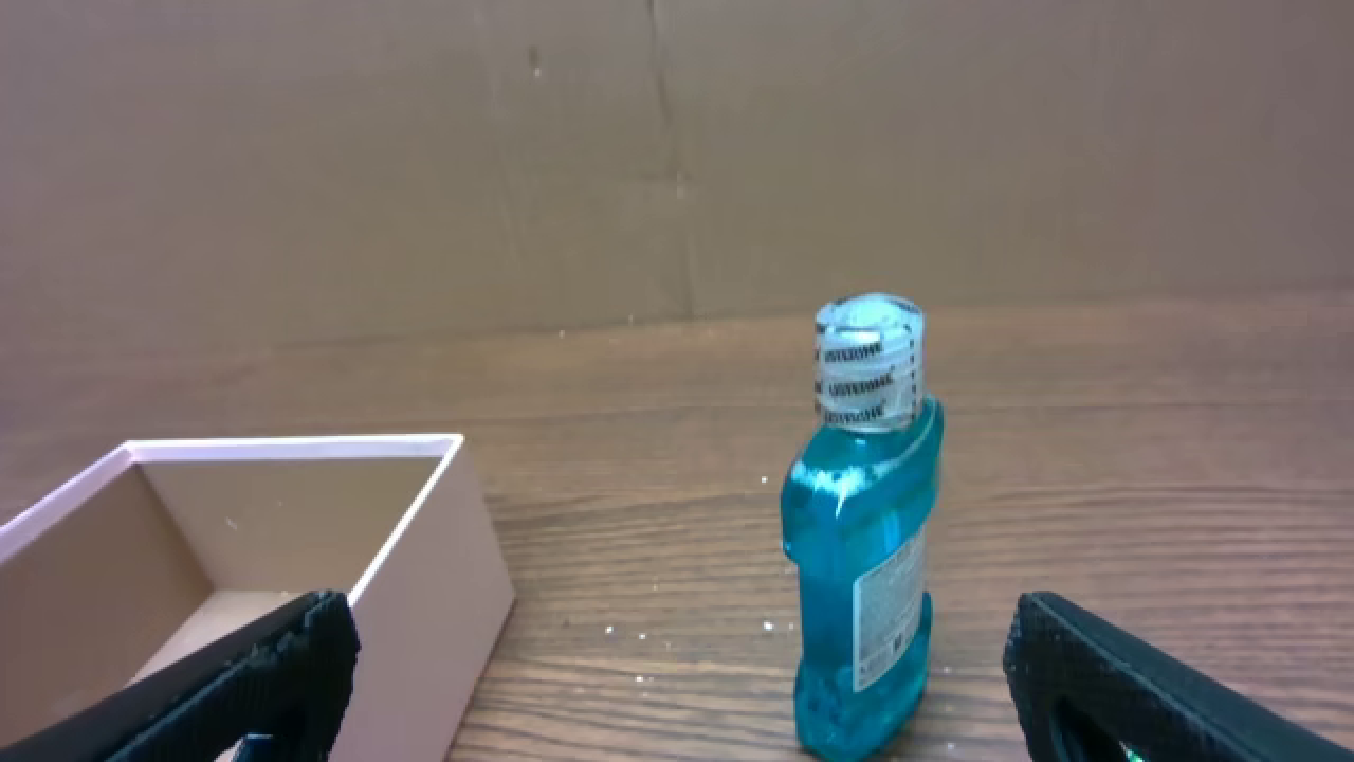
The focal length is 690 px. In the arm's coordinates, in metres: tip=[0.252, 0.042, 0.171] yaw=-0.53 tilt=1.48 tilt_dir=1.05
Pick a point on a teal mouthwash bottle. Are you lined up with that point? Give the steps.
Teal mouthwash bottle: pixel (857, 496)
Going straight down, the gripper lands: below the image
Error right in the image ≈ 0.047 m
Error up in the image ≈ 0.092 m
Image right, in the arm's axes = (cos(yaw), sin(yaw)) = (cos(-0.53), sin(-0.53)) = (0.863, -0.506)
Image up, in the arm's axes = (-sin(yaw), cos(yaw)) = (0.506, 0.863)
Move = error right × image right + error up × image up = 0.047 × (0.863, -0.506) + 0.092 × (0.506, 0.863) = (0.087, 0.056) m
Goal = tip + move = (0.252, 0.042) + (0.087, 0.056) = (0.339, 0.098) m
Length of the move = √(0.087² + 0.056²) = 0.103 m
Lined up (within 0.02 m)? 0.103 ≥ 0.02, so no
